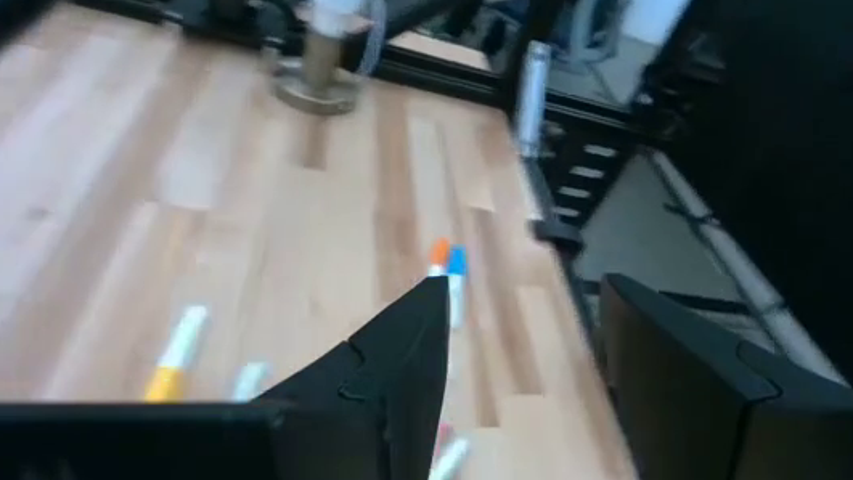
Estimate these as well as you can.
Find the depth of the yellow-ended marker at (166, 382). Measure in centimeters. No need to be exact. -> It's roughly 29 centimetres from the lens.
How should I move — left/right, up/down — so the gripper aims at the yellow-ended marker at (166, 382)? Measure in centimeters. No need to be exact. -> You'd go 19 centimetres to the left and 14 centimetres down.
